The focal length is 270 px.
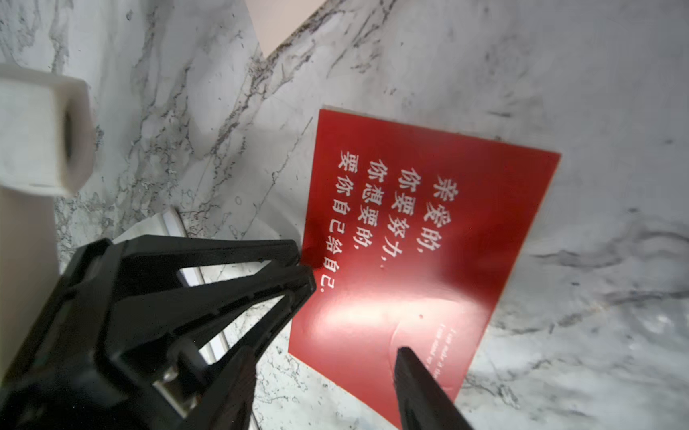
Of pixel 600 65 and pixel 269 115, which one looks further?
pixel 269 115

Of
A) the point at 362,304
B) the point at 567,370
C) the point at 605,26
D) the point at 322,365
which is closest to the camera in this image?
the point at 605,26

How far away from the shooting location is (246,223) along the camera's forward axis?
0.570 feet

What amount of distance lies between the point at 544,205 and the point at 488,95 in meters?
0.04

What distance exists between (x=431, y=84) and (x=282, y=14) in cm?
8.1

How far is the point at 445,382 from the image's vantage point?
0.13m

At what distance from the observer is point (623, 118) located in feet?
0.28

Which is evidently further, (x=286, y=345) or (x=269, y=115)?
(x=286, y=345)

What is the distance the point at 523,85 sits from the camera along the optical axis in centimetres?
9.4

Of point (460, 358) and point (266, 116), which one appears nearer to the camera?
point (460, 358)

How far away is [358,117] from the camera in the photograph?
0.12 metres

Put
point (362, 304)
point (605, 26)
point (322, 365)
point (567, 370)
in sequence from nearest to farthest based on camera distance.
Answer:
point (605, 26), point (567, 370), point (362, 304), point (322, 365)

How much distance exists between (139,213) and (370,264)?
0.775ft

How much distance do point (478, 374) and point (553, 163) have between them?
86 mm

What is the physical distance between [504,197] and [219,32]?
16.8cm

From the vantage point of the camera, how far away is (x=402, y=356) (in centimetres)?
9.1

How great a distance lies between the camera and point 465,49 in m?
0.10

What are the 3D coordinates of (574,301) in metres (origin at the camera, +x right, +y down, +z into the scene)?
(0.080, 0.028, 0.100)

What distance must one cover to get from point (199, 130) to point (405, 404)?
0.19m

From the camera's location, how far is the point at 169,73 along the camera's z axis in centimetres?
18.1

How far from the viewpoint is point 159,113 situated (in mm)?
196

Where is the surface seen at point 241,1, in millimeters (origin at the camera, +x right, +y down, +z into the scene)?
(-56, -107, 140)

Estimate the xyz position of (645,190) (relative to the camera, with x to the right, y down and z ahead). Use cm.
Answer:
(8.9, -0.7, 8.6)
